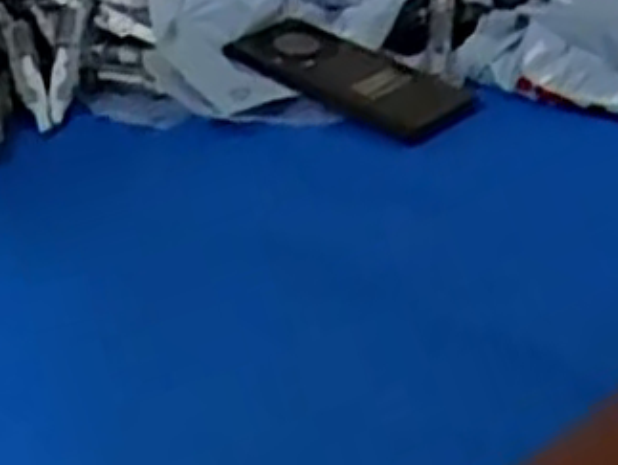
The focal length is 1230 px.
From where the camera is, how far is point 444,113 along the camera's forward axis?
777 millimetres

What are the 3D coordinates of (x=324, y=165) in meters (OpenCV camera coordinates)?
(0.009, -0.041, 0.745)

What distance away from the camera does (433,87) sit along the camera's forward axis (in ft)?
2.645

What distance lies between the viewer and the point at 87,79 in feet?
2.649

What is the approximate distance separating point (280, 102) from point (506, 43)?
0.154 meters

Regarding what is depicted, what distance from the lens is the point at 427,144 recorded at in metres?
0.757

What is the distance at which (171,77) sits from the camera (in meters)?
0.794

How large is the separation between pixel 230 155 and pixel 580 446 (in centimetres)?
40.5

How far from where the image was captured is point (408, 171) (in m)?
0.745

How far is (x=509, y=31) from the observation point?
808mm

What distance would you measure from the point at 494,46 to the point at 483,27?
0.075 feet

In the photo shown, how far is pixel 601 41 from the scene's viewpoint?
2.597 feet

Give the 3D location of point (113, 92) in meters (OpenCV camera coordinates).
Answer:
(-0.129, -0.092, 0.805)

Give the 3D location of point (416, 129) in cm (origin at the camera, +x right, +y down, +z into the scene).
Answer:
(6.6, -6.4, 76.2)

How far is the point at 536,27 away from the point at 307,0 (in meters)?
0.163

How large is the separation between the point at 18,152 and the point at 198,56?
138 millimetres

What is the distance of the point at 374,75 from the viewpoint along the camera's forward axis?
815 millimetres
